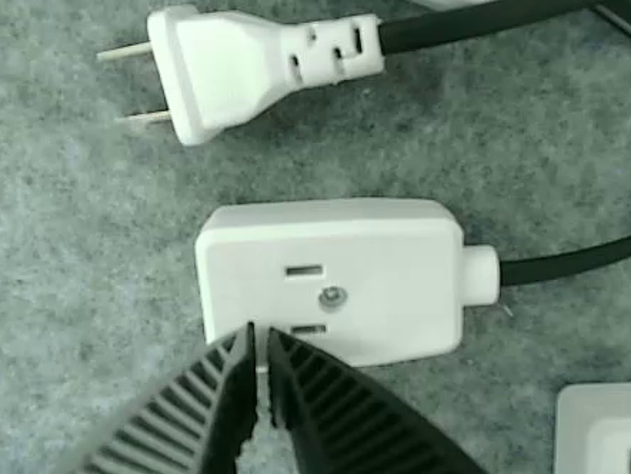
Given the loose plug near (x=239, y=66) and pixel (x=361, y=174), return the one farther from the camera. Use a full sentence.
Of the pair the loose plug near (x=239, y=66) and pixel (x=361, y=174), the one farther out is pixel (x=361, y=174).
Please tell me the depth of the socket block near (x=331, y=271) as seen from the camera. Use a full sentence.
The socket block near (x=331, y=271) sits 0.119 m from the camera.
how far away is the socket block near (x=331, y=271) from the loose plug near (x=239, y=66)
Use a full sentence.
The distance of the loose plug near (x=239, y=66) from the socket block near (x=331, y=271) is about 0.040 m.
Say how far pixel (x=574, y=99) is from pixel (x=347, y=346). Use a full sentence.
A string stretched from pixel (x=574, y=99) to pixel (x=347, y=346) would measure 0.068 m.
0.2 m — is pixel (x=480, y=263) closer than that to the camera?
yep
From where this photo was taken, how far away is pixel (x=533, y=47)? Use a full sentence.
The z-distance from the camera to pixel (x=533, y=47) is 0.128 m.
